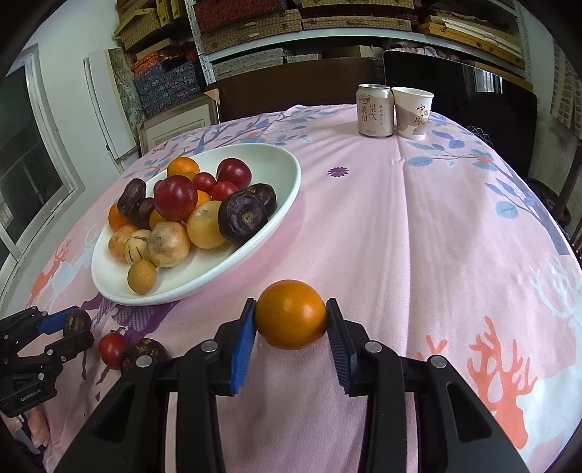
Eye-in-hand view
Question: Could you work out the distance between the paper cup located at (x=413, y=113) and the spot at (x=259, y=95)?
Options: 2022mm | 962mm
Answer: 962mm

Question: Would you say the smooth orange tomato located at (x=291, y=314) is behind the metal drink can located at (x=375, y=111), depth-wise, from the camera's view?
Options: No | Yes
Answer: No

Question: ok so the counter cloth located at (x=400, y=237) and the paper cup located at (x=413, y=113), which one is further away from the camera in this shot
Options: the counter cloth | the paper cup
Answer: the paper cup

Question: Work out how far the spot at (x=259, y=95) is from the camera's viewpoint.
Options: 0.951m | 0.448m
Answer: 0.951m

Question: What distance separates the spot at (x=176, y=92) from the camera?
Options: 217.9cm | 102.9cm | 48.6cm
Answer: 102.9cm

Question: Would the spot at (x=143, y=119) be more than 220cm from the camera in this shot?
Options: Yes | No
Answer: No

